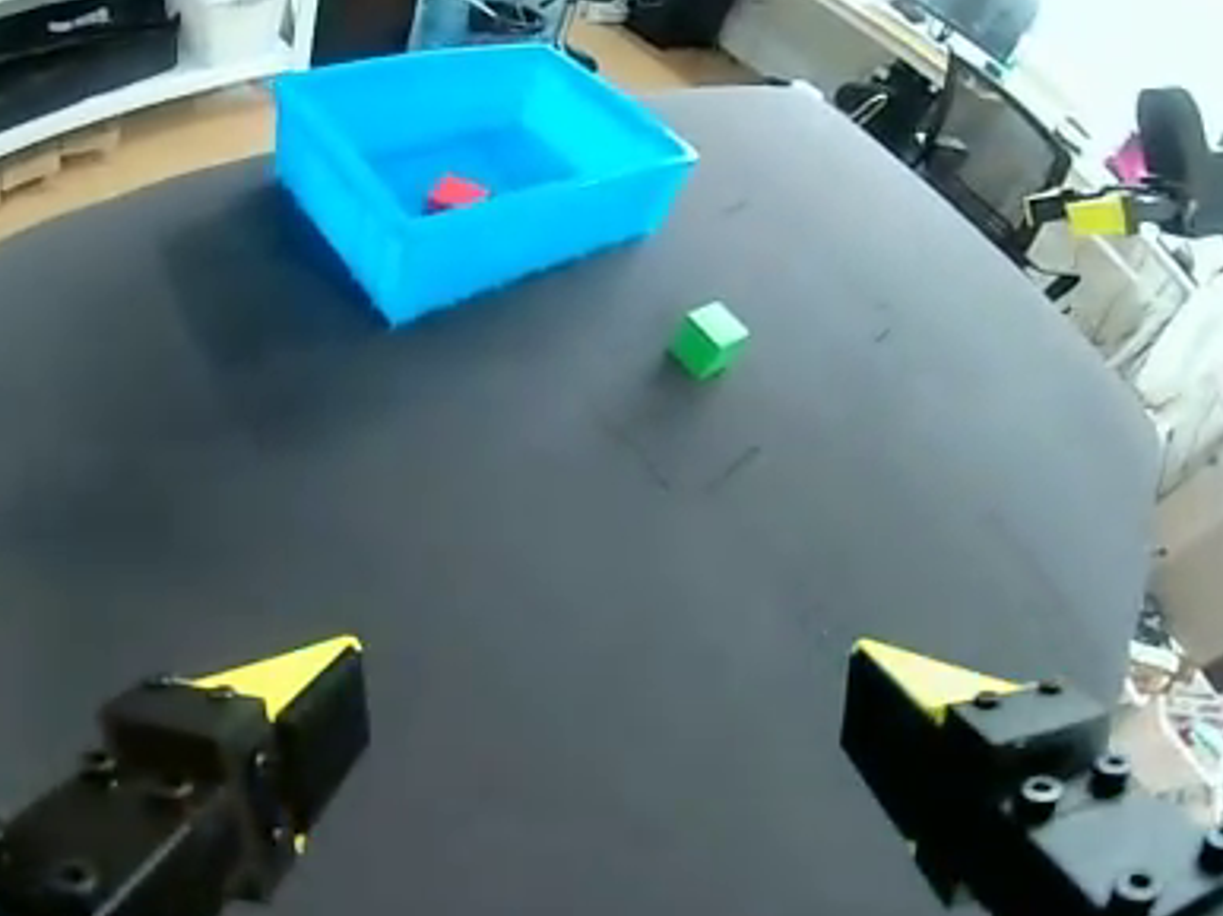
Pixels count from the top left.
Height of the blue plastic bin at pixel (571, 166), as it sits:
73 mm
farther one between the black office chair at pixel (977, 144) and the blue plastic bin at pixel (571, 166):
The black office chair
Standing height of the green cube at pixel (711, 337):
28 mm
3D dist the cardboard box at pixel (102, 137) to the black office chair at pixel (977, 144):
2278 mm
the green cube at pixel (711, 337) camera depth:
374 mm
